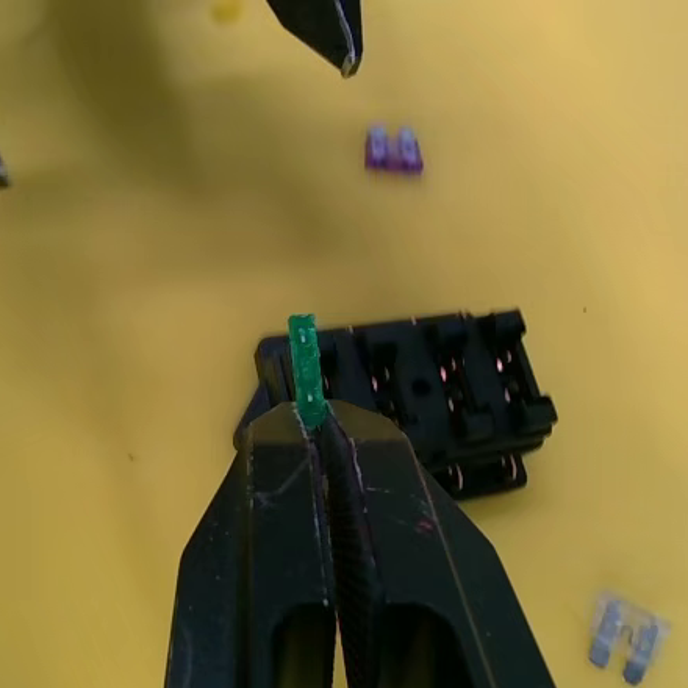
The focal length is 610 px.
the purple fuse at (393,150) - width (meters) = 0.02
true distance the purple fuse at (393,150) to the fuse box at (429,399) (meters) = 0.09
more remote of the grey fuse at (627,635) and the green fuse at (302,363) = grey fuse
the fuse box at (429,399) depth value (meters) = 0.14
